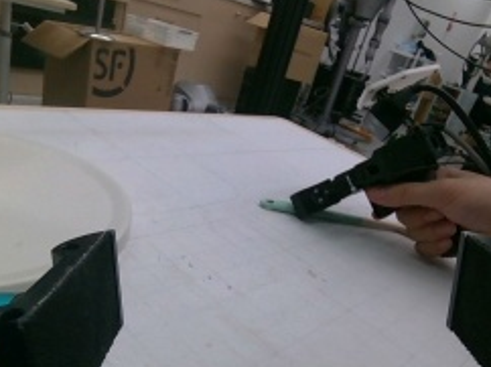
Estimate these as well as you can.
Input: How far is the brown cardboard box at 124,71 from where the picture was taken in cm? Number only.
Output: 180.5
